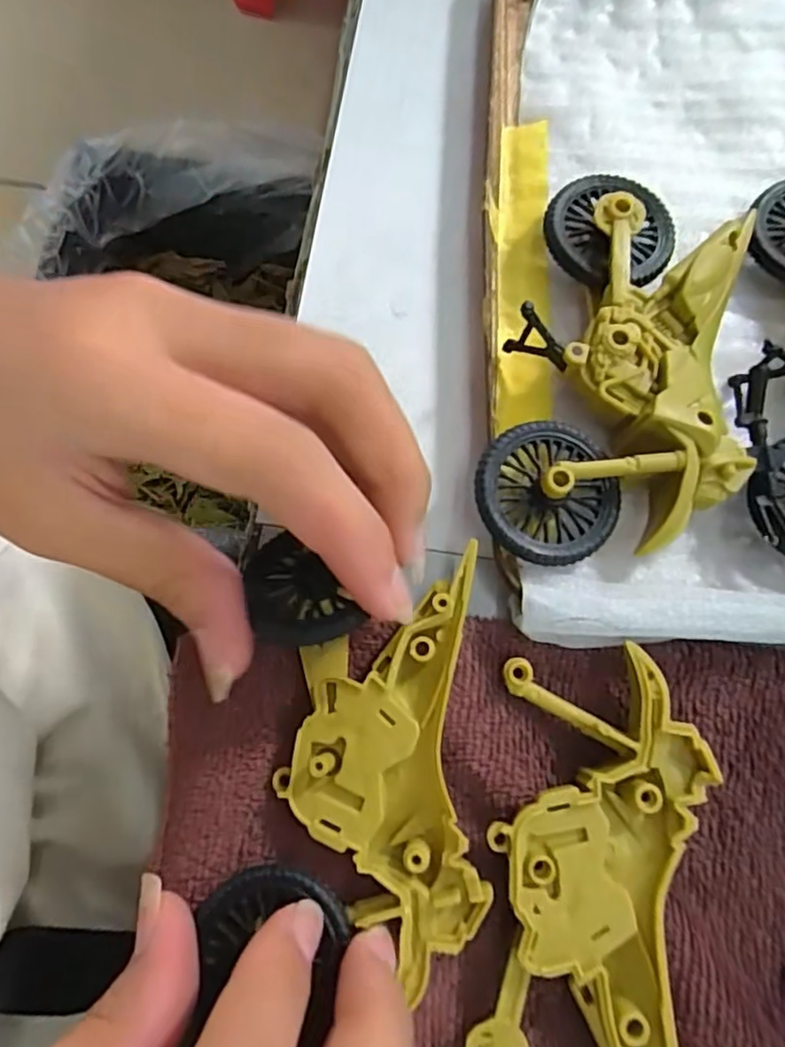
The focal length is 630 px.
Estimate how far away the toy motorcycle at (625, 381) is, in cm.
17.4
